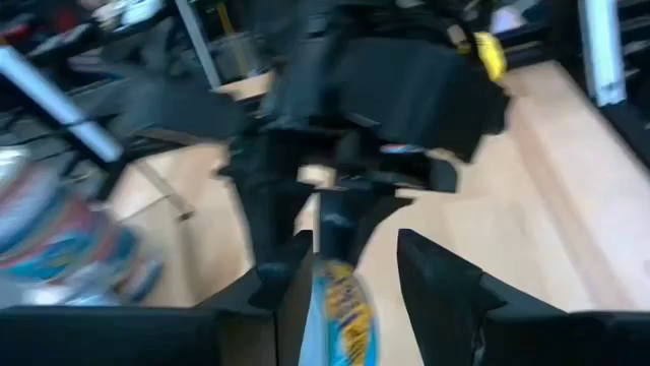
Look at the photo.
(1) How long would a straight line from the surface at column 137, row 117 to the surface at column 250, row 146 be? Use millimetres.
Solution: 42 mm
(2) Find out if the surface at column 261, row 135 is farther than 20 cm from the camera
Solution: No
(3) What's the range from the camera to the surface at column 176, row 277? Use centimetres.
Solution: 34.5 cm
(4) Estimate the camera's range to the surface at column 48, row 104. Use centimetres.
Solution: 158.8 cm
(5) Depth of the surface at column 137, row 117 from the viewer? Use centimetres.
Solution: 10.5 cm
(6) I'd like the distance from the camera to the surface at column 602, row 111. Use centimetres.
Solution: 36.9 cm
